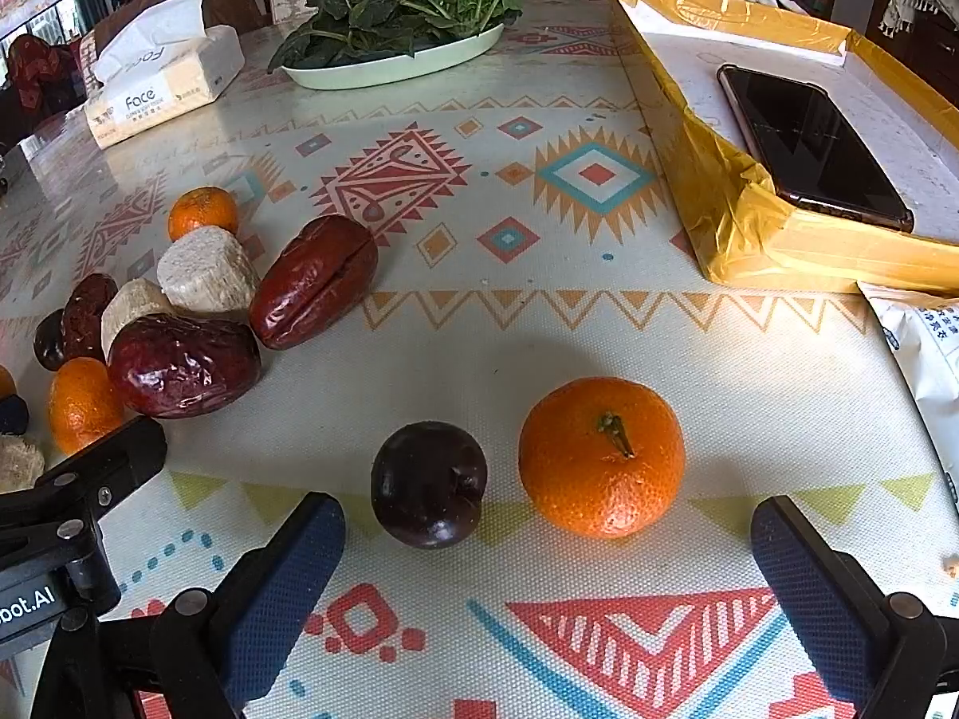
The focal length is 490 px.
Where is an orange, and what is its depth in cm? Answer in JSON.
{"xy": [601, 445], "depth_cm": 9.3}
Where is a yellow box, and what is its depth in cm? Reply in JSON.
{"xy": [756, 240], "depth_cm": 13.3}
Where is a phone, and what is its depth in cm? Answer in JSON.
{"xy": [814, 154], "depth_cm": 19.5}
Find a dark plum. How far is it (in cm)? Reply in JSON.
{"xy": [428, 470], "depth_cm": 9.9}
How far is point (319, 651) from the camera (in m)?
0.09
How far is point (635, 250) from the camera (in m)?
0.17
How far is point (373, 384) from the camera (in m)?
0.14
